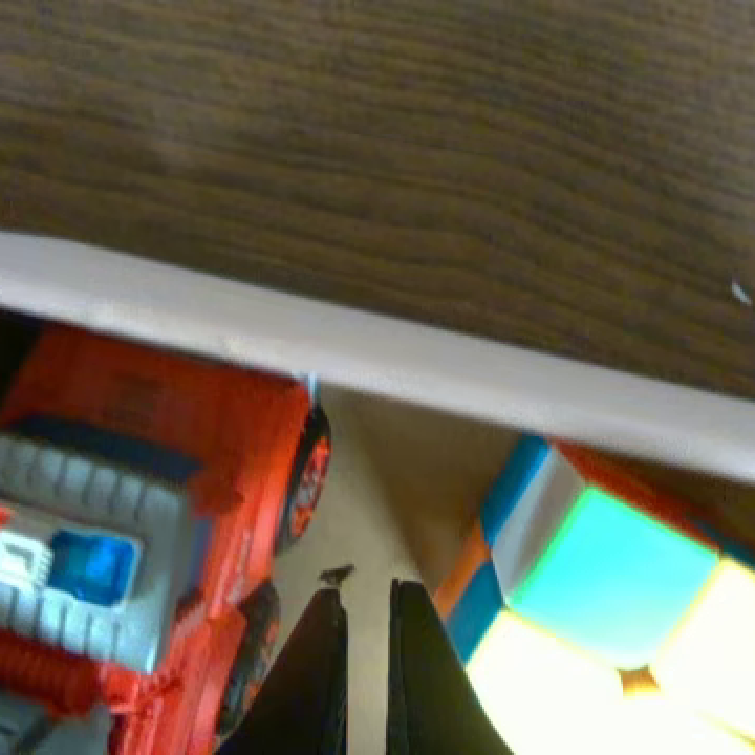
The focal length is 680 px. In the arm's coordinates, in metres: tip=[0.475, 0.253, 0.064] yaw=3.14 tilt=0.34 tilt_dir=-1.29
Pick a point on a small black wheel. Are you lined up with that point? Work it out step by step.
Small black wheel: pixel (315, 443)
Spot straight below the gripper: (377, 491)
Error right in the picture ~ -0.012 m
Error up in the picture ~ 0.016 m
Picture right, in the arm's axes = (cos(yaw), sin(yaw)) = (cos(3.14), sin(3.14)) = (-1.000, 0.002)
Picture up, in the arm's axes = (-sin(yaw), cos(yaw)) = (-0.002, -1.000)
Move = error right * picture right + error up * picture up = -0.012 * (-1.000, 0.002) + 0.016 * (-0.002, -1.000) = (0.012, -0.016) m
Goal = tip + move = (0.475, 0.253) + (0.012, -0.016) = (0.487, 0.237) m
Distance to move = sqrt(0.012**2 + (-0.016)**2) = 0.02000 m
Lined up (within 0.02 m)? 0.02000 >= 0.02, so no
